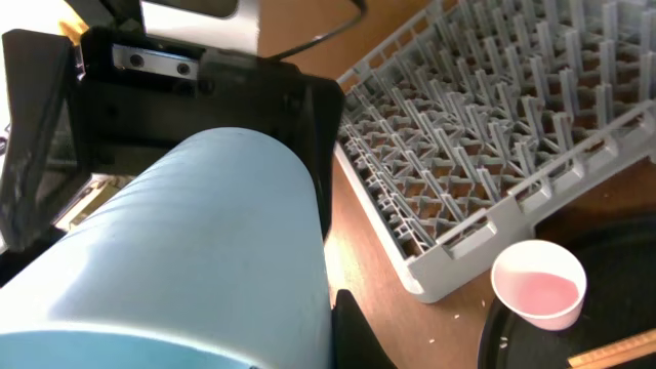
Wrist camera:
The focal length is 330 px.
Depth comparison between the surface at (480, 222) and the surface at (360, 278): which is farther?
the surface at (360, 278)
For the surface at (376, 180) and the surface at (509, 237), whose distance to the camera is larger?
the surface at (376, 180)
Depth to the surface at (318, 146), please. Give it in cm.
14.2cm
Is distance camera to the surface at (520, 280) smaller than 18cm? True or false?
false
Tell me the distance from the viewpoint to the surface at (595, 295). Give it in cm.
35.1cm
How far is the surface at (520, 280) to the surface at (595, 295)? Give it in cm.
8.3cm
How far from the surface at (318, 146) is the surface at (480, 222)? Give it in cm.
31.9cm
